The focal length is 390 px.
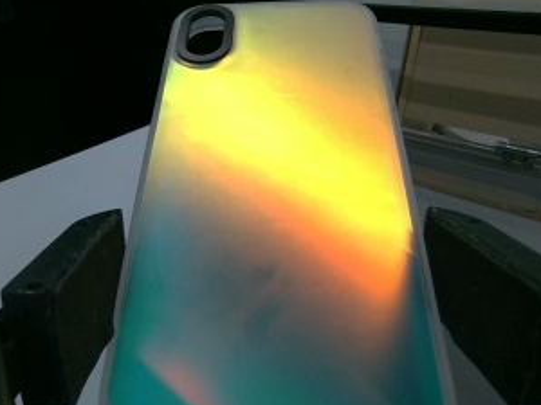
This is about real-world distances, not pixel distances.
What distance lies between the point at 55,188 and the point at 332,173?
1.327 ft

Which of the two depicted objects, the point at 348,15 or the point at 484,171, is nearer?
the point at 348,15

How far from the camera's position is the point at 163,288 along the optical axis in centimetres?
8.0

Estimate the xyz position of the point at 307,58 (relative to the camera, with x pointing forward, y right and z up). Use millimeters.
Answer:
(117, 11, 42)

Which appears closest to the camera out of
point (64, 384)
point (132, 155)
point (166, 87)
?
point (64, 384)

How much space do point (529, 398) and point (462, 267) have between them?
0.025 m

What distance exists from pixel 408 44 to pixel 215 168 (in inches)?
55.12

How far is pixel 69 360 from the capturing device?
63mm

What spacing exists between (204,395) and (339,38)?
0.347ft

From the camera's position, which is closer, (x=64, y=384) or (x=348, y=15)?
(x=64, y=384)

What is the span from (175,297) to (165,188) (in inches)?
1.01

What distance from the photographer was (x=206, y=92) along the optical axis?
0.107 meters

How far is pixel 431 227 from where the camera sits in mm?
91

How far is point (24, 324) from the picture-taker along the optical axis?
0.058 metres

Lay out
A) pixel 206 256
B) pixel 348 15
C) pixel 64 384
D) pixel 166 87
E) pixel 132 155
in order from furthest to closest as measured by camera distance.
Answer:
1. pixel 132 155
2. pixel 348 15
3. pixel 166 87
4. pixel 206 256
5. pixel 64 384

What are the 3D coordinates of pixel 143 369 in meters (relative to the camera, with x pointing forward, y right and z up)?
(0.074, -0.025, -0.033)

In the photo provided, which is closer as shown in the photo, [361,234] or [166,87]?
[361,234]

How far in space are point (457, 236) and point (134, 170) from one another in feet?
1.376

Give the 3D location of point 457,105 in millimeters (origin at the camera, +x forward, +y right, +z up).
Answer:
(1349, 614, 323)

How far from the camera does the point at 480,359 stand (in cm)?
8.1

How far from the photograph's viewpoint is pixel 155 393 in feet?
0.238

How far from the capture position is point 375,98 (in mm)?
104

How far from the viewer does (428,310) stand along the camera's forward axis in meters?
0.080
